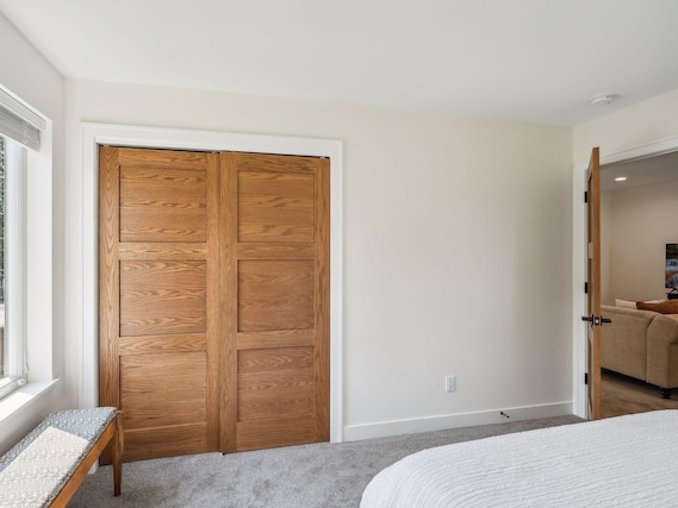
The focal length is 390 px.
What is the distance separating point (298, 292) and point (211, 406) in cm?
93

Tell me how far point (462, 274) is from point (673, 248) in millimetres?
4873

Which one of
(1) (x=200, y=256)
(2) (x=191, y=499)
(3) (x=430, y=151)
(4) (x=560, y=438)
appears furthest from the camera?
(3) (x=430, y=151)

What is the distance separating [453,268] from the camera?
297 centimetres

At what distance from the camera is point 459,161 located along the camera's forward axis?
2.98 m

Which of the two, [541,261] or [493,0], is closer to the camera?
[493,0]

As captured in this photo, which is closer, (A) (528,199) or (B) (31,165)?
(B) (31,165)

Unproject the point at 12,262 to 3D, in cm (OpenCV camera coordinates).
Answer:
(-172, 4, 197)

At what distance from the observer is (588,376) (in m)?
3.18

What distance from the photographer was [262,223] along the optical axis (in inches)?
102

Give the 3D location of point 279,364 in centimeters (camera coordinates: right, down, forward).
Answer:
(-41, 76, 262)

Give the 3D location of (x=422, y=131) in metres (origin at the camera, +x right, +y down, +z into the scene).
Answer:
(0.62, -0.91, 2.90)

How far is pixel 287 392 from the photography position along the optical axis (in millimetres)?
2636

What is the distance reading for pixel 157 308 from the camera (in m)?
2.41

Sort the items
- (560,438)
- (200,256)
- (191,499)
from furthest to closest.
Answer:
(200,256), (191,499), (560,438)

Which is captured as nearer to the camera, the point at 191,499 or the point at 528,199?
the point at 191,499

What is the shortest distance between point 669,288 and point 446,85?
5.65 m

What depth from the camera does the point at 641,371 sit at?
156 inches

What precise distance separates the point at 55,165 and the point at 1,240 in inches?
19.7

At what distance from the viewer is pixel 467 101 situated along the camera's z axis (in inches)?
107

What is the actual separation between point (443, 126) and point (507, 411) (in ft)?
7.46

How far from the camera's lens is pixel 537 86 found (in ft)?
8.16

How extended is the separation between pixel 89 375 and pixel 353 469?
1.69m
